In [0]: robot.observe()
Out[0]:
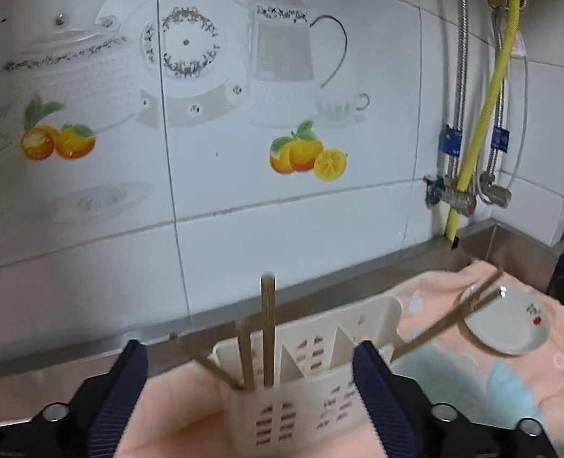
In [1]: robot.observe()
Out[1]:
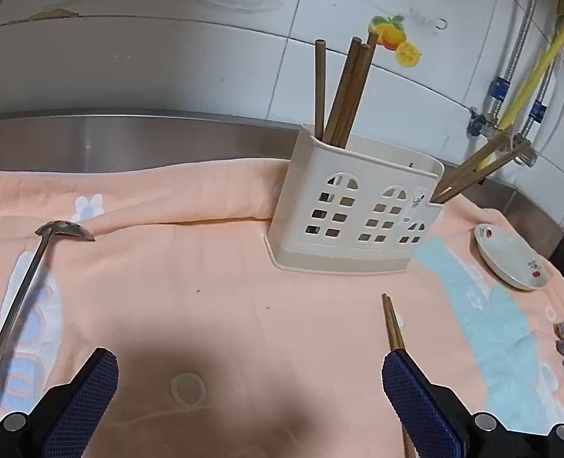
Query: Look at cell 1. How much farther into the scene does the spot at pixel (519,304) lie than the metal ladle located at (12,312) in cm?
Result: 26.3
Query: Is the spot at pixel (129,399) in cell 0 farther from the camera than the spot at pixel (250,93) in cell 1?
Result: no
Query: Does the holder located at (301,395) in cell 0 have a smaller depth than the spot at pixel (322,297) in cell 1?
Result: yes
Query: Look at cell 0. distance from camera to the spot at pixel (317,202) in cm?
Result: 37.3
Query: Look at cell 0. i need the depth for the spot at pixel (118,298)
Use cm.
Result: 29.1
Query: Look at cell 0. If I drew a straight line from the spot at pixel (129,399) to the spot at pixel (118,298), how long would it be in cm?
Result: 23.1
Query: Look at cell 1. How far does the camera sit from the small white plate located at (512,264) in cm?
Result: 53.6
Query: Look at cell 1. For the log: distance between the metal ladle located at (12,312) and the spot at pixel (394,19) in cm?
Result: 51.9
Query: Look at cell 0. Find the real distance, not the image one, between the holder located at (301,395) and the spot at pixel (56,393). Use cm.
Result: 25.5
